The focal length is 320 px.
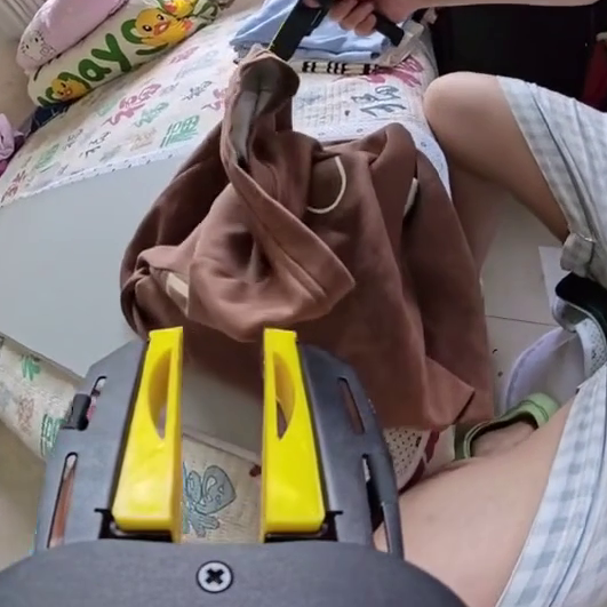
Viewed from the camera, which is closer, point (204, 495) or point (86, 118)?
point (204, 495)

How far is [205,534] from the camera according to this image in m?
0.279

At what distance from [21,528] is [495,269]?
1.999 meters

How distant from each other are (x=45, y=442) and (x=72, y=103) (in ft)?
5.872

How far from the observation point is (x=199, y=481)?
0.305 meters

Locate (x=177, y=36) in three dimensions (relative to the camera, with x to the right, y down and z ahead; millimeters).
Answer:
(-460, -1186, 1054)

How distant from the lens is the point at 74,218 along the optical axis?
0.615m

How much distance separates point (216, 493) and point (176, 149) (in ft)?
2.099

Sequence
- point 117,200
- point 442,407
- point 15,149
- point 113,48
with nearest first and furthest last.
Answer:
point 442,407, point 117,200, point 113,48, point 15,149

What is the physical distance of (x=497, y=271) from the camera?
90.4 centimetres

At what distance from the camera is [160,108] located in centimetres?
75.9

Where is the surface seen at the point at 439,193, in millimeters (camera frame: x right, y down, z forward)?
(147, -114, 324)

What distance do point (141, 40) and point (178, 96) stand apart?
645 mm

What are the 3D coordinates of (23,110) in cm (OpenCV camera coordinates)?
(-176.3, -138.3, 137.5)

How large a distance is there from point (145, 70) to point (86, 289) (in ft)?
3.750

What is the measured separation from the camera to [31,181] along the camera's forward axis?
90.6 centimetres

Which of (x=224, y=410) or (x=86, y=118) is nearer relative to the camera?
(x=224, y=410)

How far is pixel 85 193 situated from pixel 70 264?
0.246m

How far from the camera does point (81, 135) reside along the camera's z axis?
905 millimetres

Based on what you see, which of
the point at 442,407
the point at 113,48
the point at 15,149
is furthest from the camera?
the point at 15,149

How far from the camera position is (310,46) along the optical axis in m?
0.607

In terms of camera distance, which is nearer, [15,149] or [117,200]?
[117,200]

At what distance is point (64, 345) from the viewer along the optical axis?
1.436 feet
